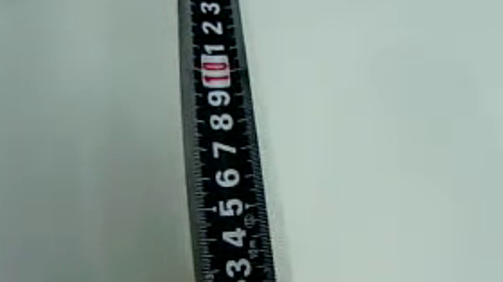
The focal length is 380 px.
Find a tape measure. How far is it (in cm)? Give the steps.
Pixel: (225, 171)
Edges: (185, 123), (254, 114)
Size in the image = √((254 − 185)² + (123 − 114)²) = 70 px
True size ≈ 2.5 cm
Depth = focal length × true size / size in the image = 380 × 2.5 / 70 = 13.6 cm
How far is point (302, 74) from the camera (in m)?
0.152
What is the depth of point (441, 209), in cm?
13.8
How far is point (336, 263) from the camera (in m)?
0.134
